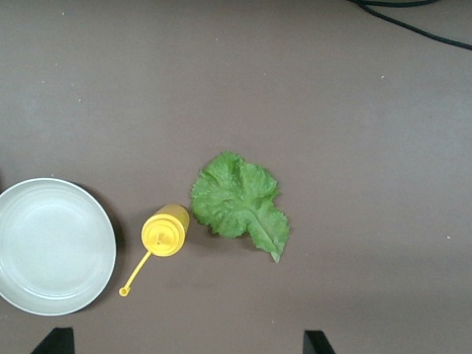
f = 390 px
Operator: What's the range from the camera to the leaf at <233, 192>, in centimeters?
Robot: Approximately 55.5 cm.
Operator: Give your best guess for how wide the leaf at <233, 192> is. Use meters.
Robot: Something like 0.141 m.
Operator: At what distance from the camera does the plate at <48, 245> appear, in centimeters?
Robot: About 57.1 cm.
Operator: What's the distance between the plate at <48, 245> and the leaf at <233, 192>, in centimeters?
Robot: ~28.3 cm
